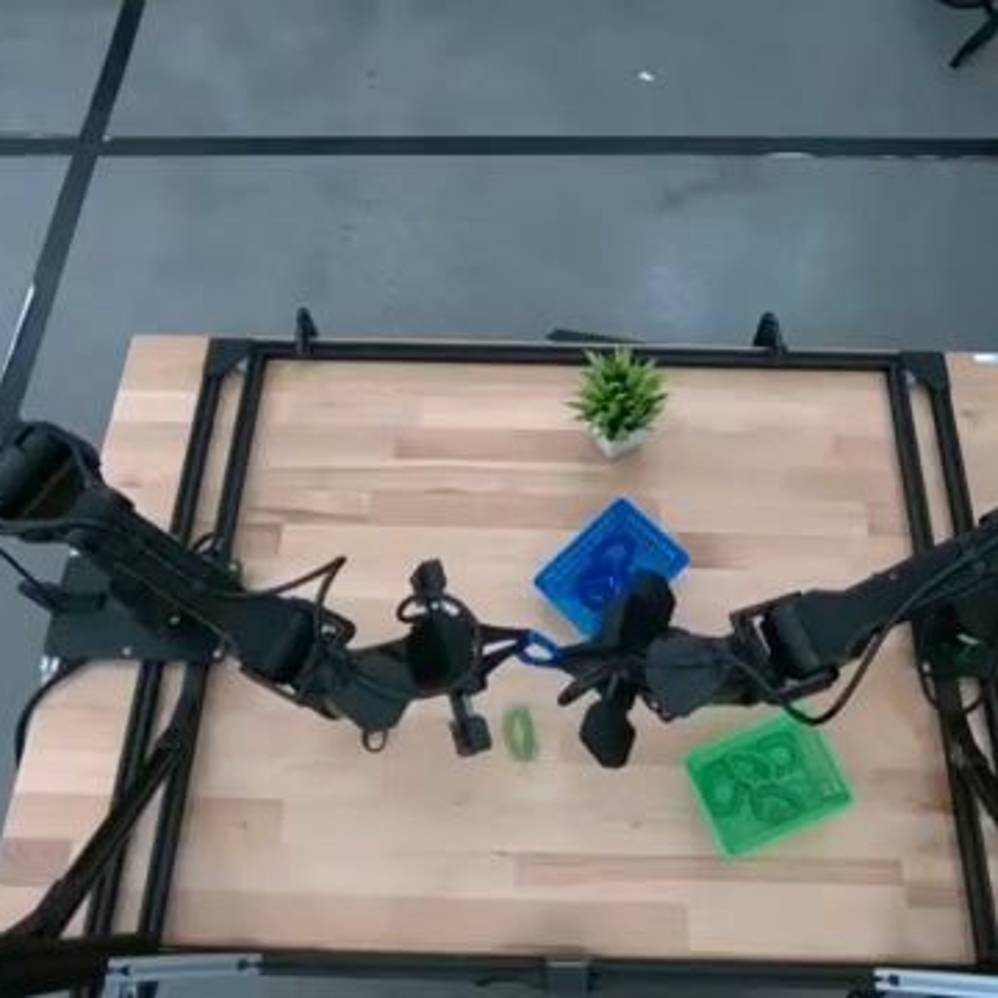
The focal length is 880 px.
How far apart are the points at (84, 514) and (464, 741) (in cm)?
36.6
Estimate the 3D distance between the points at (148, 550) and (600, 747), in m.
0.406
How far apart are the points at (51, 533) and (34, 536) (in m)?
0.016
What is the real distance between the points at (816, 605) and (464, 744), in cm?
33.2
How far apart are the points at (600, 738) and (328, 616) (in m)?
0.257
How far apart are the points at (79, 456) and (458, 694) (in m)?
0.379
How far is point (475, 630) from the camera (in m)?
0.825
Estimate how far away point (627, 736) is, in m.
0.790
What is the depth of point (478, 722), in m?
0.794
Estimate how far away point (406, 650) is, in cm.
79.1
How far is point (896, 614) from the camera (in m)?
0.697
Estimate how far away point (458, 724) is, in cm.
80.0
